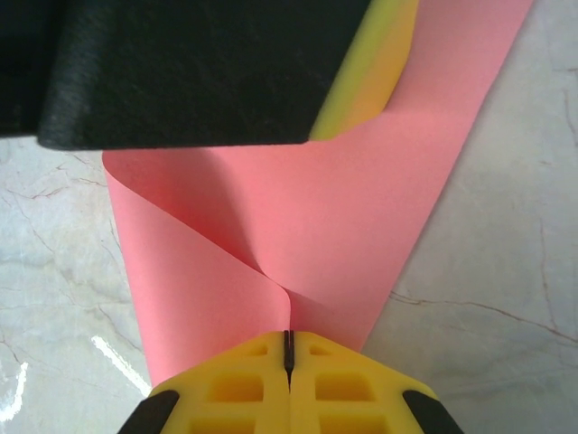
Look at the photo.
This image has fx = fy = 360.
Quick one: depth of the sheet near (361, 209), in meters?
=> 0.089
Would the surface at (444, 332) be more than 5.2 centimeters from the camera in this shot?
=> yes
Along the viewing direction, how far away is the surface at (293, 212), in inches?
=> 3.8
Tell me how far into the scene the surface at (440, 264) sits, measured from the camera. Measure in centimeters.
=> 8.2
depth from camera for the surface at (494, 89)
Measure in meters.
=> 0.078
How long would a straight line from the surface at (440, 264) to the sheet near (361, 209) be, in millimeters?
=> 22
